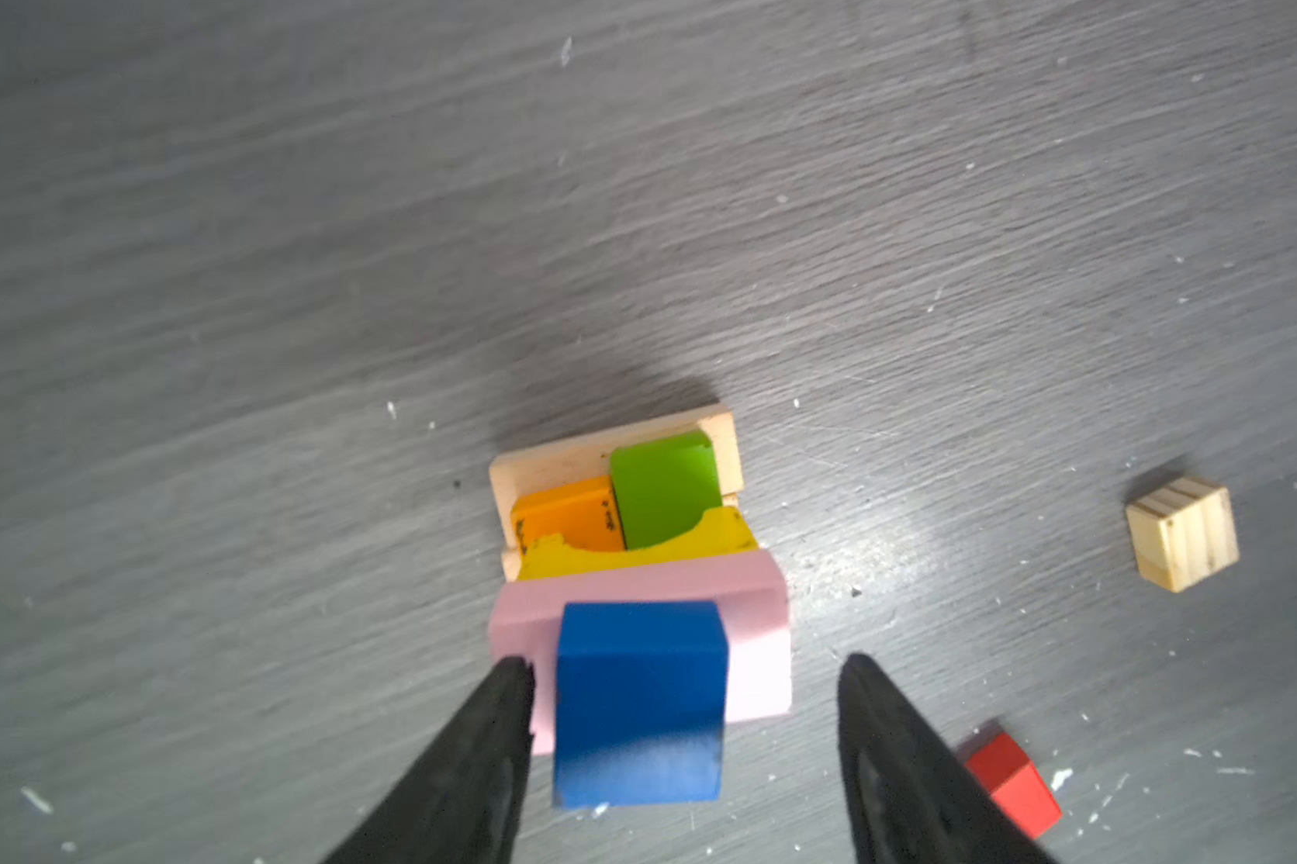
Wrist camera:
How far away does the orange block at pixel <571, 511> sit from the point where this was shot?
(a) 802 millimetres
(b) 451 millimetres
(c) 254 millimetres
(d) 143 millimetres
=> (d) 143 millimetres
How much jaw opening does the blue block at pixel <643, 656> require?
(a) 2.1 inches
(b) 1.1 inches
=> (b) 1.1 inches
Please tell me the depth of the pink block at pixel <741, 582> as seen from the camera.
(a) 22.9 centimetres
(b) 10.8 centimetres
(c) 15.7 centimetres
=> (b) 10.8 centimetres
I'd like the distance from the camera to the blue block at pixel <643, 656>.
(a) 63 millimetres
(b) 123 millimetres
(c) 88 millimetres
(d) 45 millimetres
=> (c) 88 millimetres
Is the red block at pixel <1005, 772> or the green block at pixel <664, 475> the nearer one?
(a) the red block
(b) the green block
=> (b) the green block
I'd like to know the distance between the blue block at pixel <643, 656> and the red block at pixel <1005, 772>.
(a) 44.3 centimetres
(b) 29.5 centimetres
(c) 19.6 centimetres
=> (c) 19.6 centimetres
